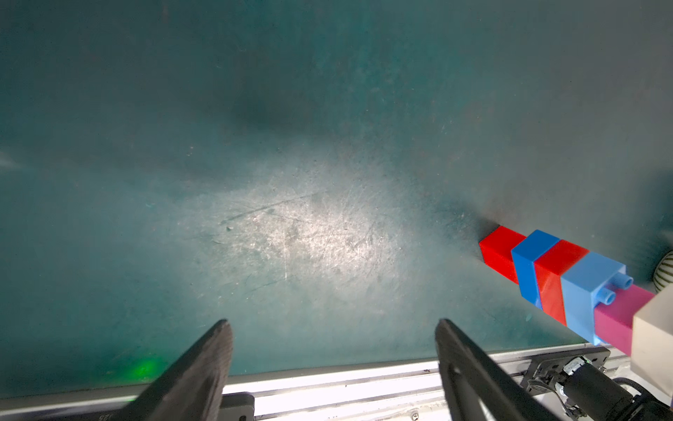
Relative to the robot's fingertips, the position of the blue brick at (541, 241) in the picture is higher.
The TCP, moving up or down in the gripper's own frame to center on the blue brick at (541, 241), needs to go 1.0 inches down.
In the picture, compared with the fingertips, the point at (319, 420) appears lower.
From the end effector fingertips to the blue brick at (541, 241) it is 7.9 inches.
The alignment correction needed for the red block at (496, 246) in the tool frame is 6.3 inches to the right and 2.0 inches down.
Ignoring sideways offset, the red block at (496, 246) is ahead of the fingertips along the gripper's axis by 5.0 inches.
